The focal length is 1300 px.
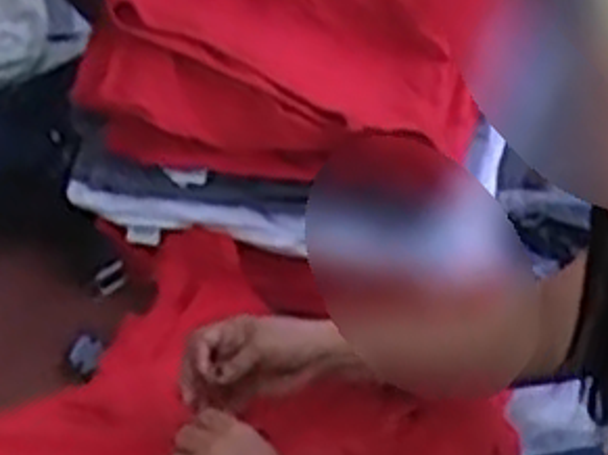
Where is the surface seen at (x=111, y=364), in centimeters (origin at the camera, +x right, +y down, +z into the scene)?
(-16.5, 11.8, 112.9)

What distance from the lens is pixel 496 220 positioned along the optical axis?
1.270 m

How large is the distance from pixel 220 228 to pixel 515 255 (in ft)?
0.942

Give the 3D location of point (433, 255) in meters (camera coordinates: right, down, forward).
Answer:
(0.122, 0.026, 1.215)

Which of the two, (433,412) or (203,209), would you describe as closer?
(433,412)

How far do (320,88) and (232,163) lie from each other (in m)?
0.142

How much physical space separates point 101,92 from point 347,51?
29.9 cm

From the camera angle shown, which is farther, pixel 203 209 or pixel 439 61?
pixel 439 61

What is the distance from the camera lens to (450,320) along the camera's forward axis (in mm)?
1176

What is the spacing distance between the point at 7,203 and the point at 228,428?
44.8cm

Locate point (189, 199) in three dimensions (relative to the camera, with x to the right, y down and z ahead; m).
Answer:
(-0.110, -0.027, 1.255)

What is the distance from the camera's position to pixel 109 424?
3.428ft

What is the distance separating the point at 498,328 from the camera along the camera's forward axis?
1200 mm

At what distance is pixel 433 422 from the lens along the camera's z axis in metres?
1.089

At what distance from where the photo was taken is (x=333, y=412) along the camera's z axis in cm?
105.5

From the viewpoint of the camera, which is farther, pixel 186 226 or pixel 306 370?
pixel 186 226

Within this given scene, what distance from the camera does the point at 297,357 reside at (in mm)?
1059

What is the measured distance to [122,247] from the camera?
1.288m

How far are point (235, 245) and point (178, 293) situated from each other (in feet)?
0.236

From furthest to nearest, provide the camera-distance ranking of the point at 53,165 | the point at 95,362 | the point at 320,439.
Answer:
the point at 53,165, the point at 95,362, the point at 320,439

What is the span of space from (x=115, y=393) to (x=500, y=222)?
0.415 m

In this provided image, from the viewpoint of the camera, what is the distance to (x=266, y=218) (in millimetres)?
1264

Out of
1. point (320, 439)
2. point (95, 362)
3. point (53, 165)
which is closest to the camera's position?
point (320, 439)
